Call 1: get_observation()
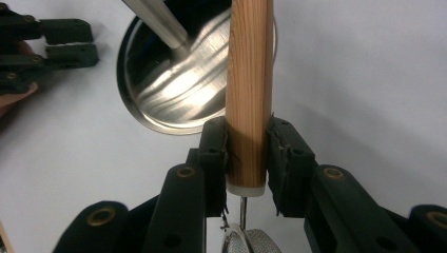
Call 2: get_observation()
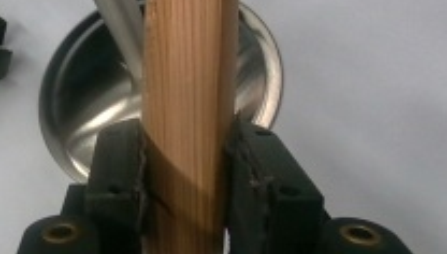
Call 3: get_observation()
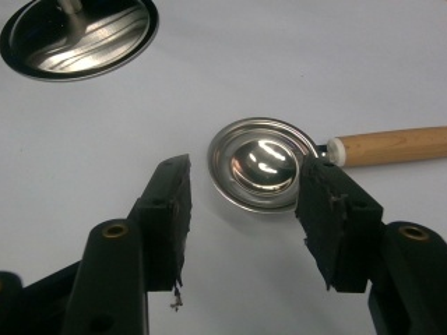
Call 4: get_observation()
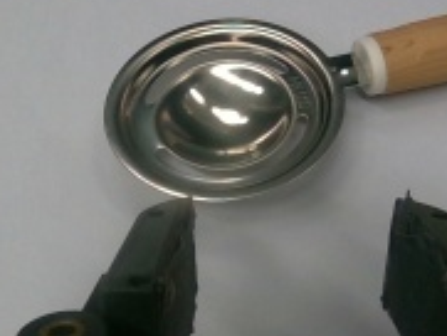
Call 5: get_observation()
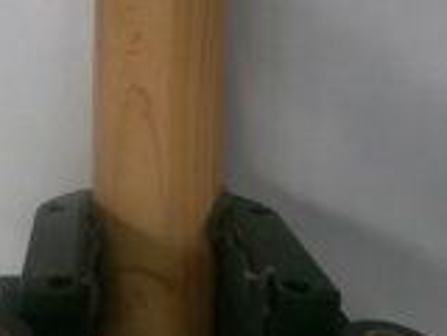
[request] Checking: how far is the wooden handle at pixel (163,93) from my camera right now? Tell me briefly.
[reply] That's 0.090 metres.
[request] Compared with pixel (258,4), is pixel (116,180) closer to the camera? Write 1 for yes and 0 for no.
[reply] 1
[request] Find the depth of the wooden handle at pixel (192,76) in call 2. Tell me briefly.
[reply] Estimated at 0.097 metres.
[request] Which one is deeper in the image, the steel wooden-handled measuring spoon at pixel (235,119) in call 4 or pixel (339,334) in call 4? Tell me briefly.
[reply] That's the steel wooden-handled measuring spoon at pixel (235,119) in call 4.
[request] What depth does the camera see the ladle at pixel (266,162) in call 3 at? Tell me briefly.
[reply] The camera is 0.194 metres from the ladle at pixel (266,162) in call 3.
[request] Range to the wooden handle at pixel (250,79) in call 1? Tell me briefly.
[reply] Looks like 0.096 metres.
